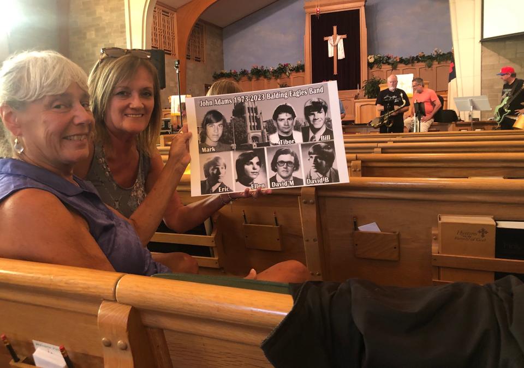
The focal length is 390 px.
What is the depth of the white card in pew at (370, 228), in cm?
141.6
